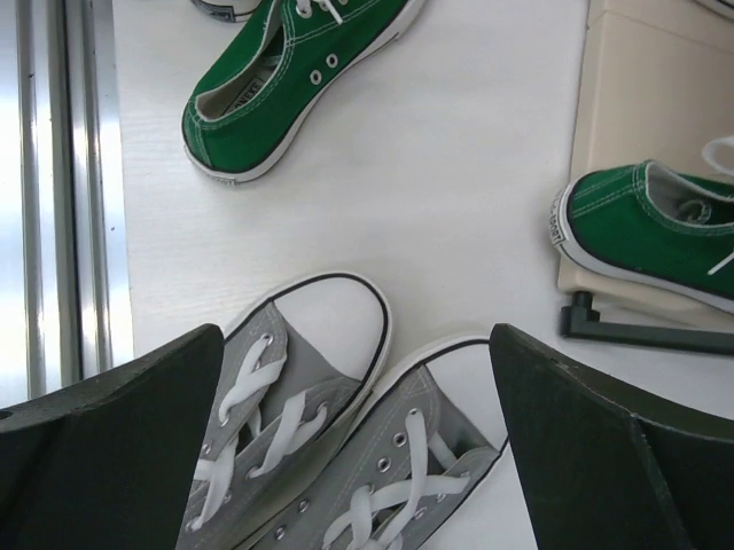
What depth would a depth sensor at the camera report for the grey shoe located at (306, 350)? About 254mm.
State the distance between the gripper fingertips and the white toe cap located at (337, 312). About 115mm.
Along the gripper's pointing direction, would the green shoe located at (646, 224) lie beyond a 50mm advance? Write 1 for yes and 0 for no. 1
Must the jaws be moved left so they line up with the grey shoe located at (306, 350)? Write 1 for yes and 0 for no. 1
